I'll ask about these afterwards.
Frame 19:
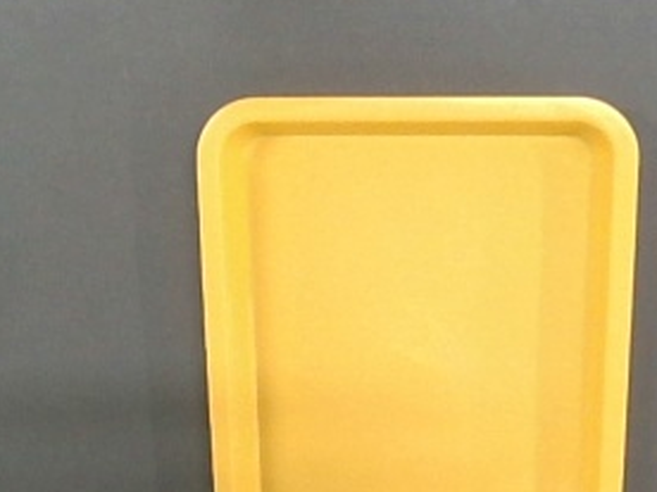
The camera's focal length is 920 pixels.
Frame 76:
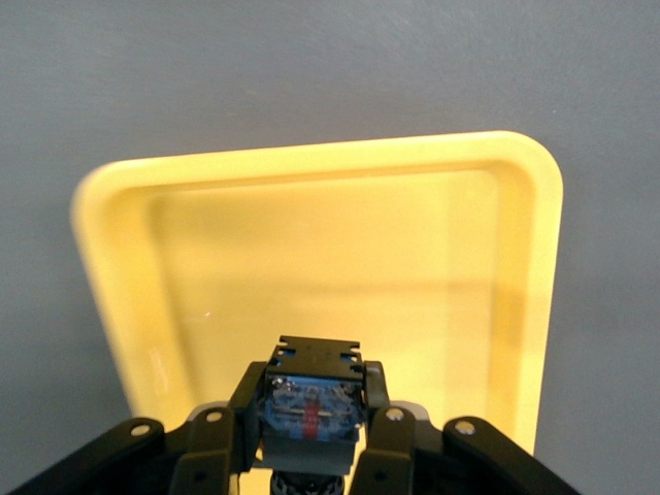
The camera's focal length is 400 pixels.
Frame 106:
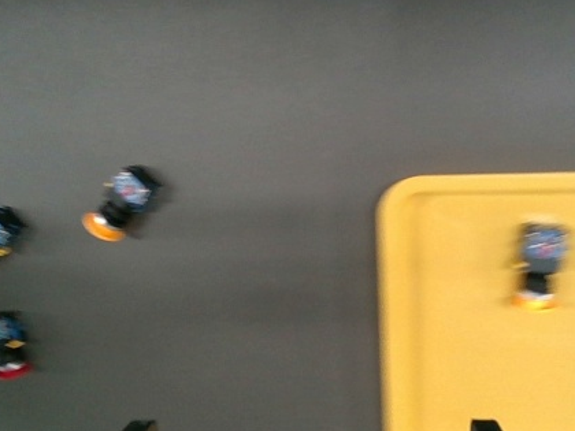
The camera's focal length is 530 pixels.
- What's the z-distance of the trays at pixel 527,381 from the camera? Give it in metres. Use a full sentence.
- The range from the camera to the trays at pixel 527,381 is 0.504 m.
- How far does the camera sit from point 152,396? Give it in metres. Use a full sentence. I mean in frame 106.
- In camera coordinates, point 152,396 has a depth of 0.636 m.
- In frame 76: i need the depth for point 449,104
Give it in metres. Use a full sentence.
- The camera sees point 449,104 at a depth of 0.223 m.
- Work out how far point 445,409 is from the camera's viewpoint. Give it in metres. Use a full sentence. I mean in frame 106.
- Along the camera's viewing axis, point 445,409 is 0.536 m out.
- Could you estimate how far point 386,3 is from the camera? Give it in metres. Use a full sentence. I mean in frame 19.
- Point 386,3 sits 0.573 m from the camera.
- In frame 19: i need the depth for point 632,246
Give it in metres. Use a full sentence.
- The distance from the camera to point 632,246 comes out to 0.552 m.
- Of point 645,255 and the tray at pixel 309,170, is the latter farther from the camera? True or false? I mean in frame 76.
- False
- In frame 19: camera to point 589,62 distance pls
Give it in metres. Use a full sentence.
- Relative to the camera, point 589,62 sits at a depth of 0.562 m.
